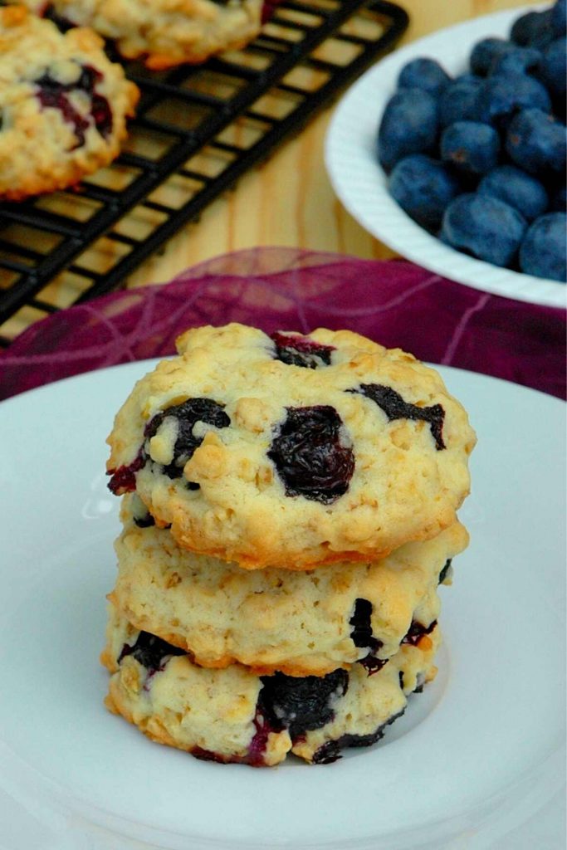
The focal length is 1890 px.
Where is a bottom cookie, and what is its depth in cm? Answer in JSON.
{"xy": [256, 701], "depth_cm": 33.1}
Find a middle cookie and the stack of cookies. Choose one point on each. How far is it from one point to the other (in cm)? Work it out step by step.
Middle cookie: pixel (278, 603), depth ≈ 32.1 cm
Stack of cookies: pixel (282, 541), depth ≈ 30.7 cm
Difference in the image plane ≈ 1.1 cm
Depth difference = 32.1 - 30.7 = 1.4 cm
Straight-line distance = √(difference in the image plane² + depth difference²) = √(1.1² + 1.4²) = 1.8 cm
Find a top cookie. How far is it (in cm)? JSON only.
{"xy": [293, 446], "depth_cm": 31.4}
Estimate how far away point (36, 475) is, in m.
0.378
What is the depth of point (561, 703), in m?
0.336
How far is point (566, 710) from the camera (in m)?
0.335
